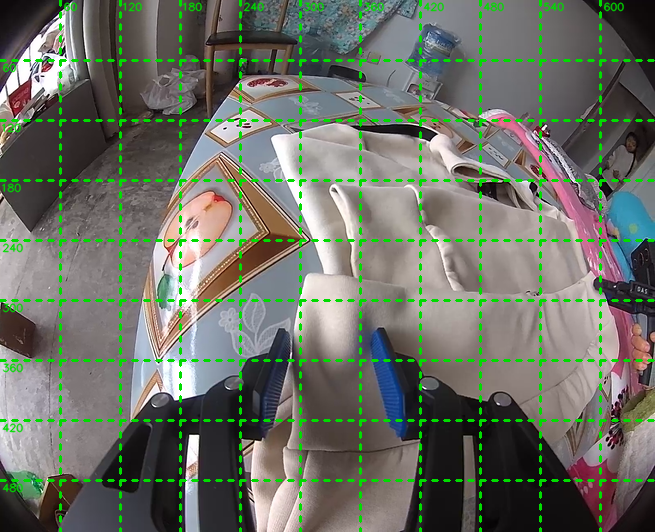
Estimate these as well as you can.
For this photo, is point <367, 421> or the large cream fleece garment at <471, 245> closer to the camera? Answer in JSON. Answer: {"answer": "point <367, 421>"}
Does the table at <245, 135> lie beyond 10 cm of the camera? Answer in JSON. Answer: {"answer": true}
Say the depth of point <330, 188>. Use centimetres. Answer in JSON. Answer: {"answer_cm": 16.5}
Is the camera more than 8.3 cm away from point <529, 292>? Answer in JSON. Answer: {"answer": true}
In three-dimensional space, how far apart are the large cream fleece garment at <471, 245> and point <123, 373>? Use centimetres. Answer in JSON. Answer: {"answer_cm": 71.7}
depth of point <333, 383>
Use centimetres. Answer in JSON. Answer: {"answer_cm": 11.4}
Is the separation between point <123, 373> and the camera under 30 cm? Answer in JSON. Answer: {"answer": false}
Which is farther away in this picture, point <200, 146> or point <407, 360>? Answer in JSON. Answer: {"answer": "point <200, 146>"}
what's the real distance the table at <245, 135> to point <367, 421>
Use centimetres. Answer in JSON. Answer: {"answer_cm": 25.6}
